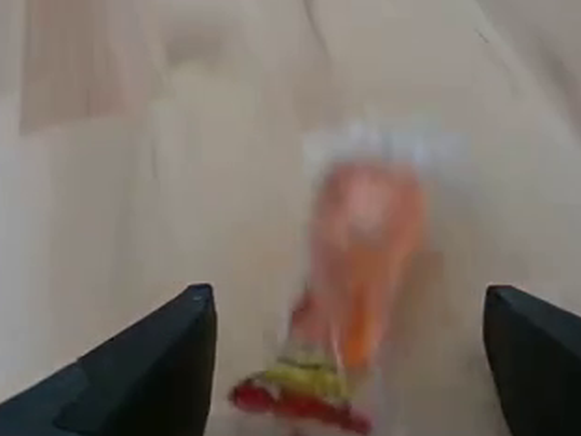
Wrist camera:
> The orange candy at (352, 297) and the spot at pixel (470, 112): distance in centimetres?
6.0 cm
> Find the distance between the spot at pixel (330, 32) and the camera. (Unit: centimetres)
17.1 cm
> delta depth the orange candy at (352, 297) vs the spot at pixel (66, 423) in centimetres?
5.5 cm
